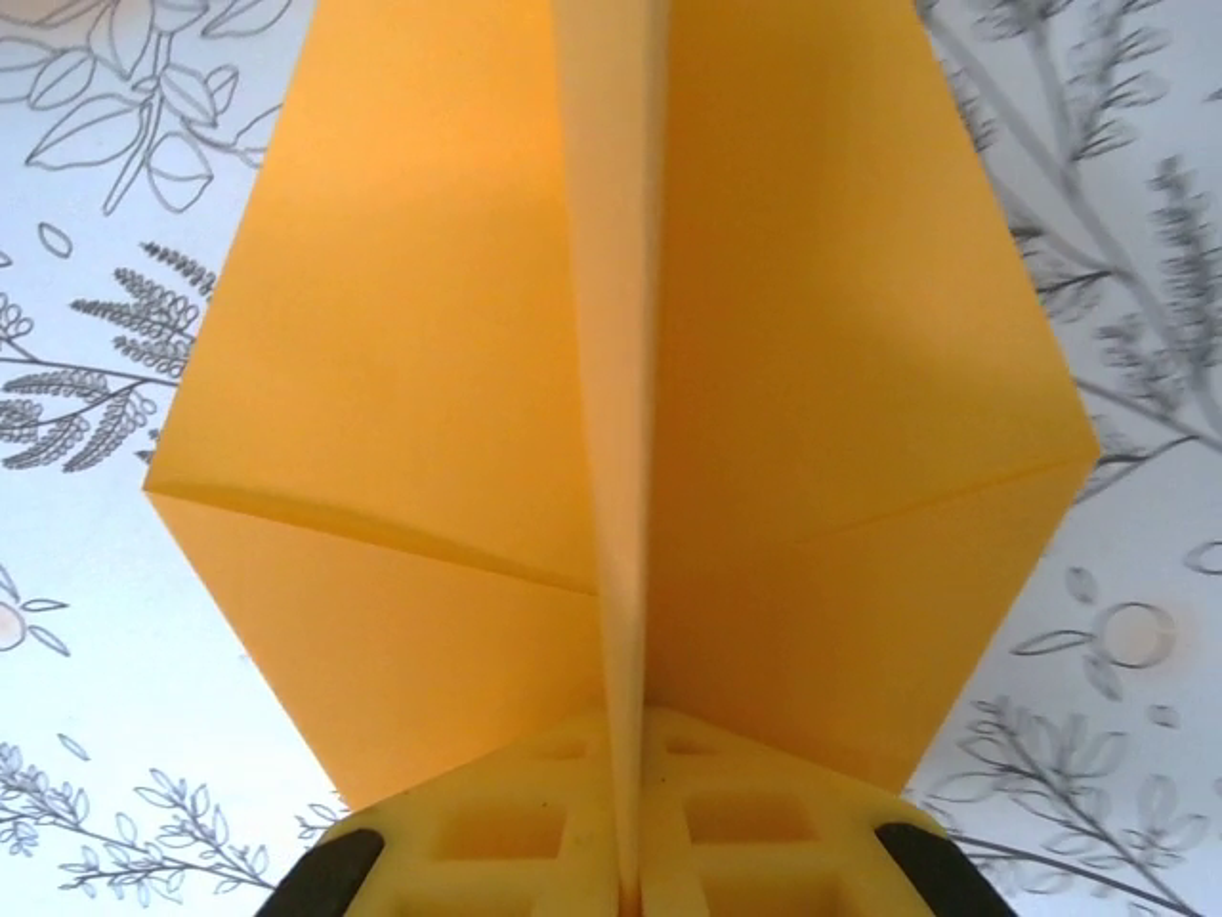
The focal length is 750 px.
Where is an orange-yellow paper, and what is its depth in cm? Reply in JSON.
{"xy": [821, 428], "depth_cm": 8.2}
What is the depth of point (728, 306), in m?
0.080
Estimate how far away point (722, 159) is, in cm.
7.9
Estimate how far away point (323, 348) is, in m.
0.076
